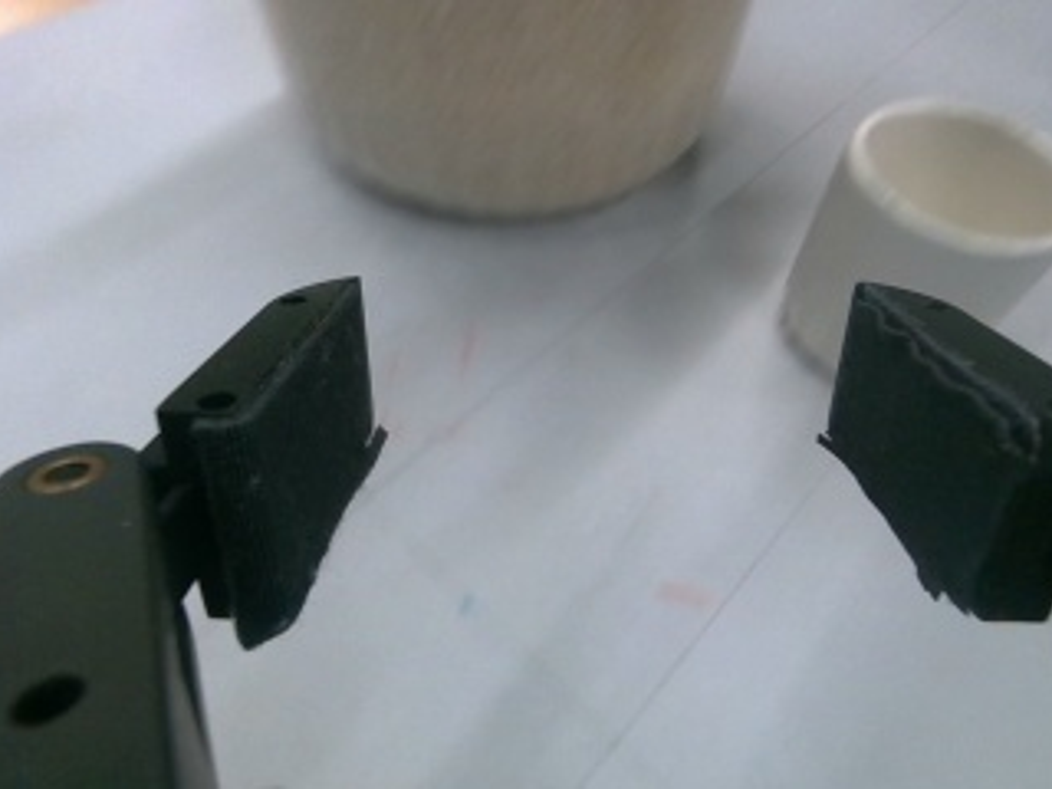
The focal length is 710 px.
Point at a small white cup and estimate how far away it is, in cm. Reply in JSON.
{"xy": [941, 198], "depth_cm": 22.1}
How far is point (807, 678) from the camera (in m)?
0.178
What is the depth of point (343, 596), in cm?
18.3
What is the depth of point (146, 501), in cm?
7.0
